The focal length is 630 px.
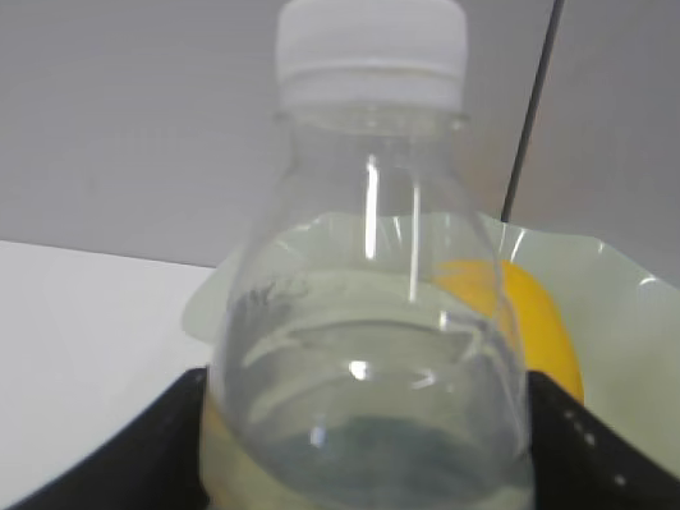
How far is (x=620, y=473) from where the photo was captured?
82 millimetres

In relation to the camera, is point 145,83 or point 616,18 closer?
point 616,18

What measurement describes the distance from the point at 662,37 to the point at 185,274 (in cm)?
25.3

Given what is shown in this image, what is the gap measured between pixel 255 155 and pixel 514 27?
0.453 ft

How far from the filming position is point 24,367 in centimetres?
25.8

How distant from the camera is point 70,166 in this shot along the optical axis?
0.333m

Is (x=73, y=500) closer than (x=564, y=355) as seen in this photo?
Yes

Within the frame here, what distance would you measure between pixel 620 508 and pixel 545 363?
148 mm

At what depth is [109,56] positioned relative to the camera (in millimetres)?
302

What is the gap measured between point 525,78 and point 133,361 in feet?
0.707

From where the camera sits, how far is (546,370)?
21.4cm

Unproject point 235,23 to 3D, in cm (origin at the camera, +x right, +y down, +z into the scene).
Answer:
(-4.8, -10.7, 29.1)

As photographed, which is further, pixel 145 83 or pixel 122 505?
pixel 145 83

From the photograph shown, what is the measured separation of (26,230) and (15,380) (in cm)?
12.9

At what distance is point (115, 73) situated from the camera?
12.05 inches

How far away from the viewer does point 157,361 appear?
0.270 meters

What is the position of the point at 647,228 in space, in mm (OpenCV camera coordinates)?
(157, -14, 321)

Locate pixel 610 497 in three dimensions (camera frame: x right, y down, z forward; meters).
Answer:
(0.033, 0.030, 0.077)

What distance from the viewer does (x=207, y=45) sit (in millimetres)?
297

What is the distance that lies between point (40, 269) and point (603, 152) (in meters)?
0.287

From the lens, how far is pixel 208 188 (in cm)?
33.3

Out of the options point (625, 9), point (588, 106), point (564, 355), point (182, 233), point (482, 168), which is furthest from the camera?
point (182, 233)

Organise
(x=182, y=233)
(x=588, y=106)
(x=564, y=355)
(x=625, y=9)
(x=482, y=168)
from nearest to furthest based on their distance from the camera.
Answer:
(x=564, y=355) < (x=625, y=9) < (x=588, y=106) < (x=482, y=168) < (x=182, y=233)
